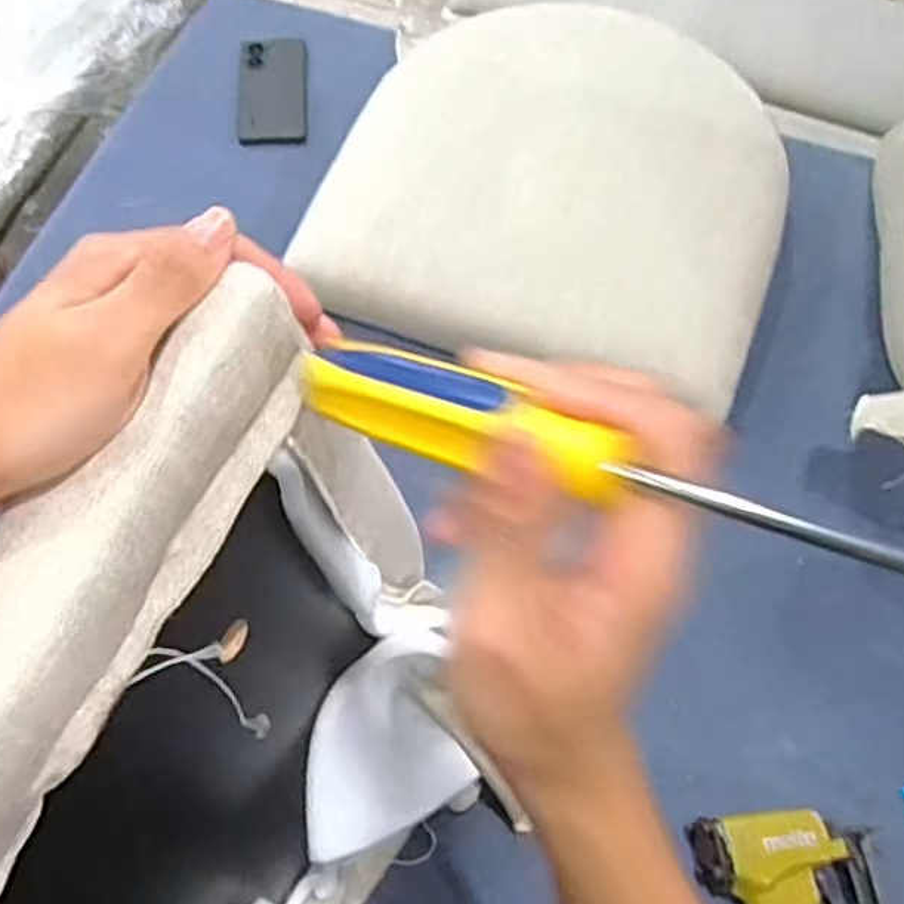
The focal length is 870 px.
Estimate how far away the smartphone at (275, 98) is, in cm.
100.8
